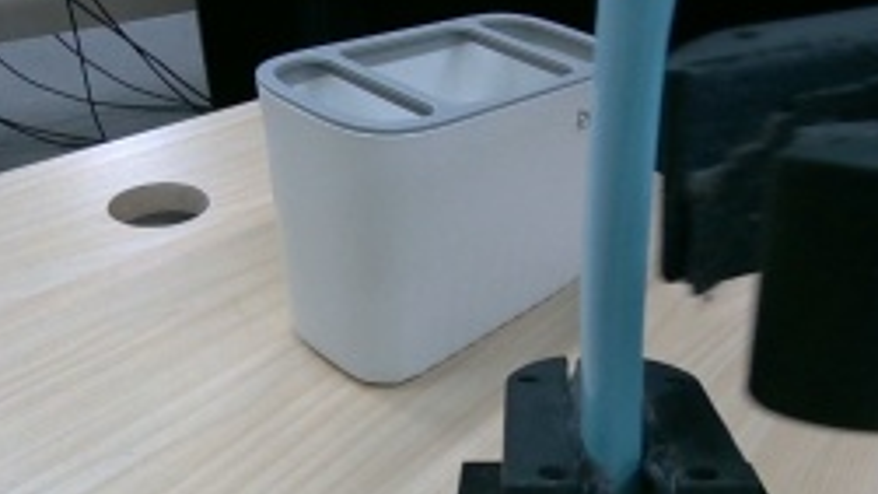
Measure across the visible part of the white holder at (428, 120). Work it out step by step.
Real span ≈ 13.3 cm
Opposite edges: (417, 29), (468, 344)
Span in pixels = √((468 − 417)² + (344 − 29)²) = 319 px
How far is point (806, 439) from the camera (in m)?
0.32
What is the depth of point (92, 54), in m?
1.98
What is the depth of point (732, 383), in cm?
33.8
